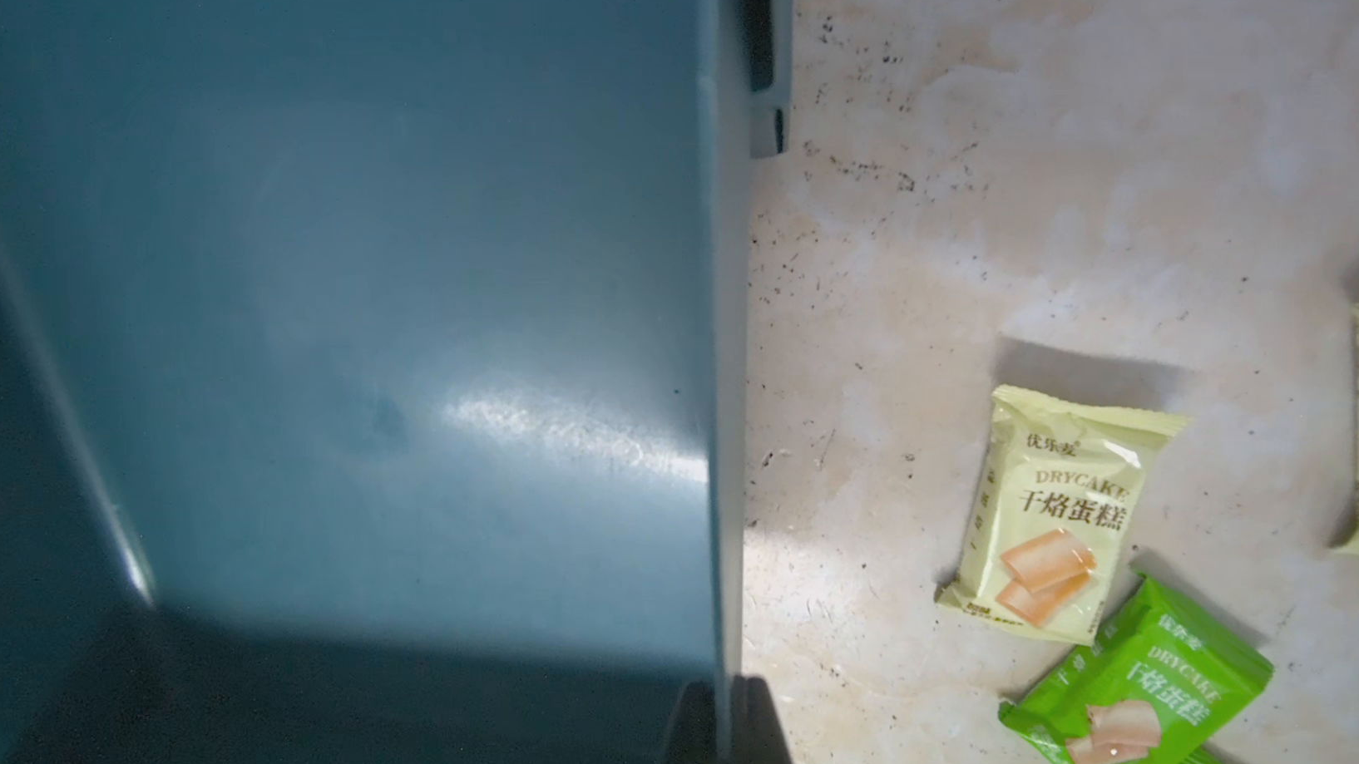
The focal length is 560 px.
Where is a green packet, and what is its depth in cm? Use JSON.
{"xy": [1143, 692], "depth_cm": 18.9}
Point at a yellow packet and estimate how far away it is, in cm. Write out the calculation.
Pixel: (1070, 457)
Opposite edges: (1028, 636), (1090, 406)
Size in the image = sqrt((1090 - 1028)**2 + (636 - 406)**2) = 238 px
True size ~ 7.7 cm
Distance = focal length * true size / size in the image = 560 * 7.7 / 238 = 18.1 cm
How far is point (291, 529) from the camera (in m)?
0.156
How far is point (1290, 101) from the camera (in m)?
0.158
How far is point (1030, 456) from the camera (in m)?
0.178
